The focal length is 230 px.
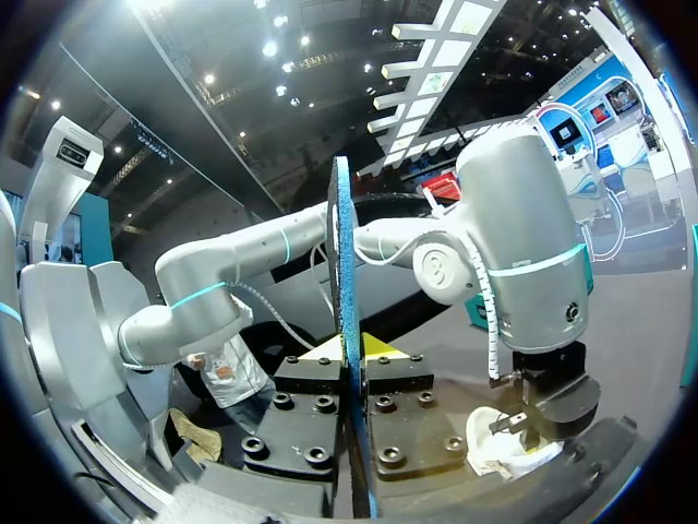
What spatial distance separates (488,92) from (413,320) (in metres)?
6.08

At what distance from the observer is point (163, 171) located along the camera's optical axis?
3.35 meters

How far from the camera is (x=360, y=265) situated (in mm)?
2663

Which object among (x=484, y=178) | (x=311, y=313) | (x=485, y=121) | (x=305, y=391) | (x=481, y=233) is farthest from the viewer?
(x=485, y=121)

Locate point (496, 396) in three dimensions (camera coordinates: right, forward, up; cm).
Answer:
(30.4, 35.1, -30.9)

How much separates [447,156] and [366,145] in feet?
8.70

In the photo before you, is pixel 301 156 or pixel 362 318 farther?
pixel 301 156

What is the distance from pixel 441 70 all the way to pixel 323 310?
17.286 ft

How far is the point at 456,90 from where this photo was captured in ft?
14.07

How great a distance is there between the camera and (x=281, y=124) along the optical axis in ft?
13.41

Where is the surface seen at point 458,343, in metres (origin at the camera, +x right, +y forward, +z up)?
(0.342, 0.661, -0.299)

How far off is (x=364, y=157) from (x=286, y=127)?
6.968 ft

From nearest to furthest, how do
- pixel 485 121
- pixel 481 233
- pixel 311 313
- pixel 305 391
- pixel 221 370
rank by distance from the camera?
pixel 305 391
pixel 481 233
pixel 221 370
pixel 311 313
pixel 485 121

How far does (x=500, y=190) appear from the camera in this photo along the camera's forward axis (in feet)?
0.46

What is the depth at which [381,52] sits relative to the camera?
9.928ft

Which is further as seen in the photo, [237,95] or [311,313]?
[237,95]

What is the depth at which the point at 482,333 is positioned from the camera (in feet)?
2.06

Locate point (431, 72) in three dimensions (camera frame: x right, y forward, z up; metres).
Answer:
(1.669, 3.692, 3.875)

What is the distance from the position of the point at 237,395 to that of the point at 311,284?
5.434 feet

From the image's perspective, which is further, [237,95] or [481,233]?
[237,95]

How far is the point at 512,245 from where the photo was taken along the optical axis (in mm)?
144

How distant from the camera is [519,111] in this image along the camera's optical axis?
16.227ft

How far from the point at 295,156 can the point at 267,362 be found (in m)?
4.44
